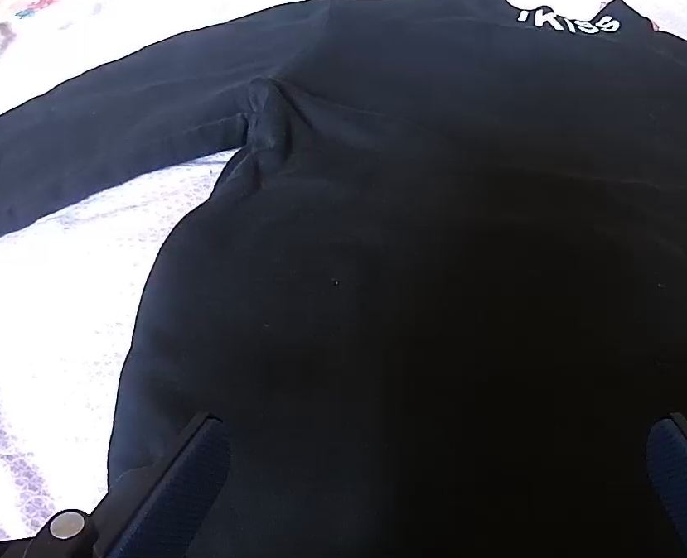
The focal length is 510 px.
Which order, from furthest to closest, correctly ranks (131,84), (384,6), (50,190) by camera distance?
(384,6), (131,84), (50,190)

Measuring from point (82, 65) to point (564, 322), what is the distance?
1.199 ft

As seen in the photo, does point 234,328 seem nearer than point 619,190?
Yes

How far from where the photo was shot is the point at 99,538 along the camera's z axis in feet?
0.23

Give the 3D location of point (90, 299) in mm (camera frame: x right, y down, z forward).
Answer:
(-109, 8, 200)

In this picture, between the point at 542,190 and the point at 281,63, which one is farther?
the point at 281,63

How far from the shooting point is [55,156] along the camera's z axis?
25.2 cm

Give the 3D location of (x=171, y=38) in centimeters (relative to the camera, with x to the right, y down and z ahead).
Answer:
(-12.8, -16.7, 31.9)

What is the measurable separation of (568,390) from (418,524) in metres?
0.07

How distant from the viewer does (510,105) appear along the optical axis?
0.863 ft

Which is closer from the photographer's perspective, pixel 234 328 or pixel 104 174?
pixel 234 328

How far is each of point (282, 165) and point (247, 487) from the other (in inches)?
5.50

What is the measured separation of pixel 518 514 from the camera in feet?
0.44

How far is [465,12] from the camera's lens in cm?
33.5

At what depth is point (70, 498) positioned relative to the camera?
0.15 meters

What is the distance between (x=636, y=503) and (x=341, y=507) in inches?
3.65

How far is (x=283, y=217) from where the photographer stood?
7.97 inches

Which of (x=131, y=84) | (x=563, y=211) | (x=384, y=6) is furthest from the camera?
(x=384, y=6)

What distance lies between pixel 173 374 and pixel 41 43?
37.9 cm

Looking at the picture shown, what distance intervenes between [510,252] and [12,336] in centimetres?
21.7

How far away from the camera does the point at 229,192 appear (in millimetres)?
208

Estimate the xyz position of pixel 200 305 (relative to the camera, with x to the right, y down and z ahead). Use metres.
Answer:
(-0.050, 0.009, 0.172)

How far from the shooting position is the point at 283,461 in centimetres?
14.7
